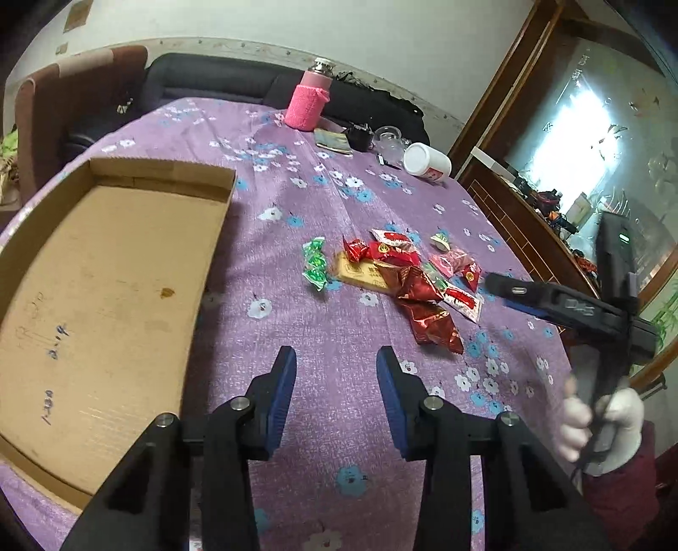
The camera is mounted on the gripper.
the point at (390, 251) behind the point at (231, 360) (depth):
0.137 meters.
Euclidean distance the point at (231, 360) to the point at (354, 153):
0.539 meters.
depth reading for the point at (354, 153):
0.551 meters.
